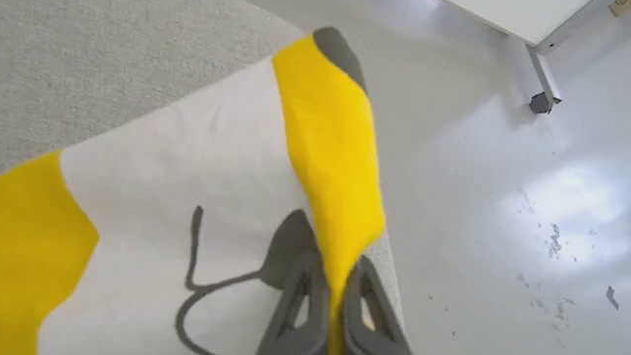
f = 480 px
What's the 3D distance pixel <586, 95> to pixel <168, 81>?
5.4ft
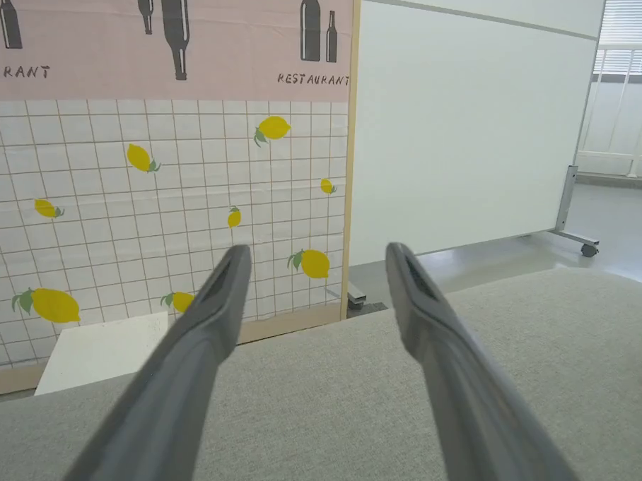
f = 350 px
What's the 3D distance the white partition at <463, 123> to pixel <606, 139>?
8.3ft
